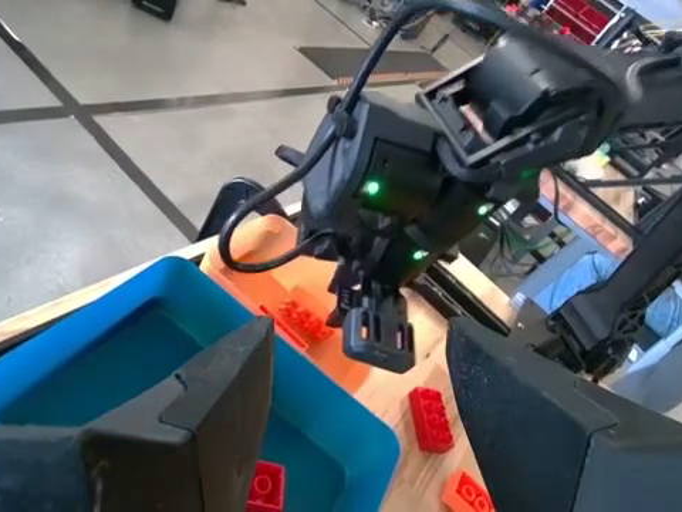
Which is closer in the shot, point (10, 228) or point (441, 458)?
point (441, 458)

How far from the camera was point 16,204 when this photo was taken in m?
1.52

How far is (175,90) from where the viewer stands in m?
2.56

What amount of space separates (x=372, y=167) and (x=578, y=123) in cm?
11.2

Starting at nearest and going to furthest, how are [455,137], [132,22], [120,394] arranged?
1. [455,137]
2. [120,394]
3. [132,22]

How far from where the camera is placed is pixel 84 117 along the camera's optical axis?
2.02m

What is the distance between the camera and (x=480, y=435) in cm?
8.8

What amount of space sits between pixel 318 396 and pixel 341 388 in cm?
2.4

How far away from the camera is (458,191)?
11.06 inches

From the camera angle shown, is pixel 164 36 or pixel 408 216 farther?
pixel 164 36

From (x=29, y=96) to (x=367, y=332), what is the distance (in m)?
2.23

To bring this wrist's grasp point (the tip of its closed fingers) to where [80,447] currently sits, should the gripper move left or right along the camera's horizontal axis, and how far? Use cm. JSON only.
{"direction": "left", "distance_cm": 2.8}

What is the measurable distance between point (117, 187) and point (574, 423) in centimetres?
201.5

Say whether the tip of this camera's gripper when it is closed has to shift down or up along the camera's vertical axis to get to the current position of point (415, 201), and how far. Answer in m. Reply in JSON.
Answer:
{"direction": "up", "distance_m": 0.053}

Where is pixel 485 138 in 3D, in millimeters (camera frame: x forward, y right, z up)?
(261, 81, 66)

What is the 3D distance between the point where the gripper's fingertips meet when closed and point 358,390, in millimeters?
400

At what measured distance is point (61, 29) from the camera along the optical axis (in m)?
2.40

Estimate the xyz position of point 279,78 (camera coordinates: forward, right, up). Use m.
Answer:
(3.327, -0.450, 1.280)

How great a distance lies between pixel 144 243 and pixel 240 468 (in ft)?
5.82

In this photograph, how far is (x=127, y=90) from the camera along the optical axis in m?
2.33

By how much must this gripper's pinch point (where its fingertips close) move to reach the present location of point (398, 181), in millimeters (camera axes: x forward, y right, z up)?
(155, 26, 63)

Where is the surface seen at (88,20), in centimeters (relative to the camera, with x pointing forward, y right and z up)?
(260.2, -145.7, 135.8)

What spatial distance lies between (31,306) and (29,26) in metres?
1.77

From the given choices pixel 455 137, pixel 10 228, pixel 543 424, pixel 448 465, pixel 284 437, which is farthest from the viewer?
pixel 10 228

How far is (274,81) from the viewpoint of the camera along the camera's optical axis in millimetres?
3256

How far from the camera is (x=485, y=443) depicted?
86mm
